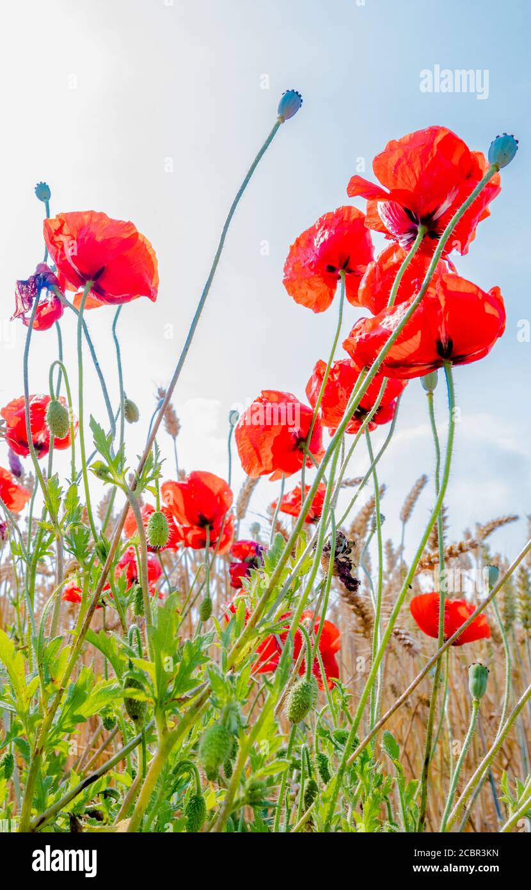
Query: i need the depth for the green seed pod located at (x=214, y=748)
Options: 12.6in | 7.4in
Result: 12.6in
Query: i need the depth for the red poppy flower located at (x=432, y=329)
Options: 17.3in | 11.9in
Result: 17.3in
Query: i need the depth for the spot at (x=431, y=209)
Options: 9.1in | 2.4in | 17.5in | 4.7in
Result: 17.5in
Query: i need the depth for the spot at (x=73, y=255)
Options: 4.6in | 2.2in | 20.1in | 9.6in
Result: 20.1in
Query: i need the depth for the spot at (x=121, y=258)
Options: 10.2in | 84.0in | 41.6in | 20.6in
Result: 20.6in
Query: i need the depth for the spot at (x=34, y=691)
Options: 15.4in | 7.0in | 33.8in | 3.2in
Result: 15.4in
